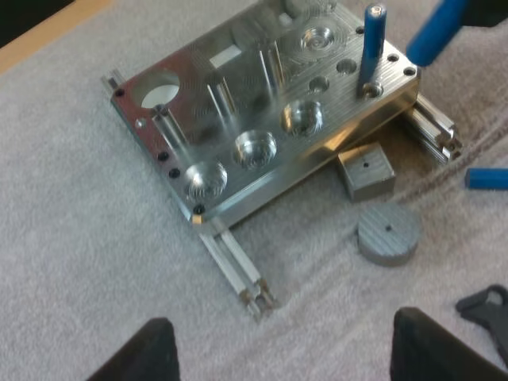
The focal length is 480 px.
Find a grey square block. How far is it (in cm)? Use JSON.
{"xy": [367, 170], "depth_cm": 42.8}
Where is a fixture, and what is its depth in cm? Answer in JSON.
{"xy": [270, 119], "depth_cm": 43.6}
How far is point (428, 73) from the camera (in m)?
0.50
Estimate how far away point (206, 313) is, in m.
0.42
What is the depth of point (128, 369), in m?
0.08
